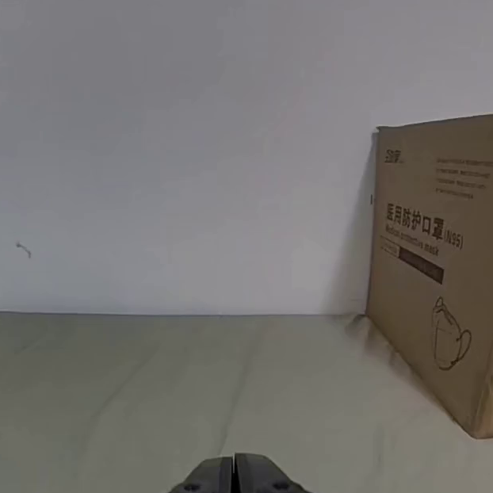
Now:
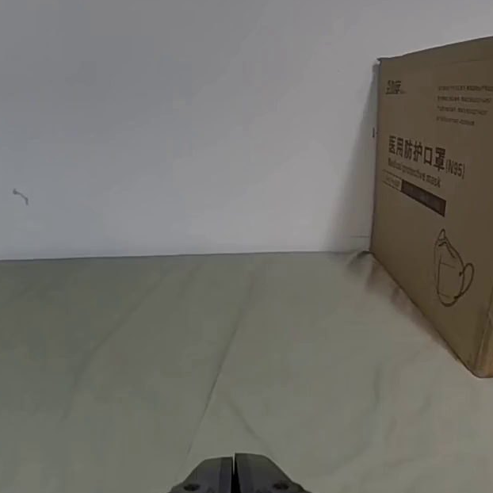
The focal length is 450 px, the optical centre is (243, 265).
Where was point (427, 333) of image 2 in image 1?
[424, 396]
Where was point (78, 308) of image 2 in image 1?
[81, 364]
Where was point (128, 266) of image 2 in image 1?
[129, 324]
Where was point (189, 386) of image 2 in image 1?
[196, 447]
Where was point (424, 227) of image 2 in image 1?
[422, 294]
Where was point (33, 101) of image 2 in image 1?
[41, 155]
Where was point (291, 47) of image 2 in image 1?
[295, 115]
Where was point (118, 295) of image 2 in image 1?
[121, 353]
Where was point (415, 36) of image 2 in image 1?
[414, 106]
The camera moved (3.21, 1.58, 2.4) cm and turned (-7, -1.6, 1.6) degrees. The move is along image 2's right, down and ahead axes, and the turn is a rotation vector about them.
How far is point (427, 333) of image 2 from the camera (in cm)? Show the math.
In image 1: (424, 396)
Lens distortion: too large to triangulate
Estimated depth ≈ 74.9 cm
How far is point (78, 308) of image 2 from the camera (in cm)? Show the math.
In image 1: (81, 364)
Lens distortion: too large to triangulate
Estimated depth ≈ 84.0 cm
